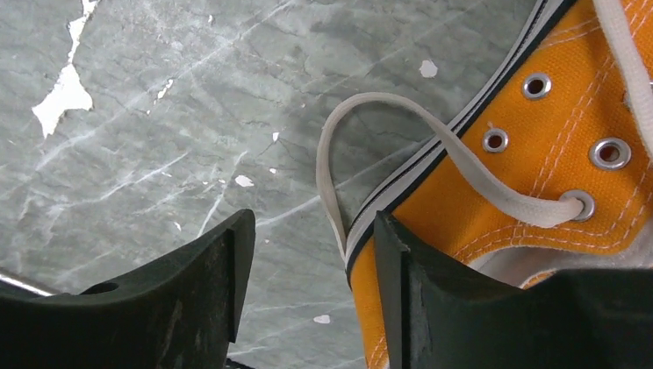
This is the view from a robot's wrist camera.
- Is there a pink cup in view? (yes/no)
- No.
- Can the camera see the orange shoe right now? (yes/no)
- Yes.
- If I'm looking through this camera, how far away is pixel (646,42) (centimeters)? Round it.
- About 10 centimetres from the camera.
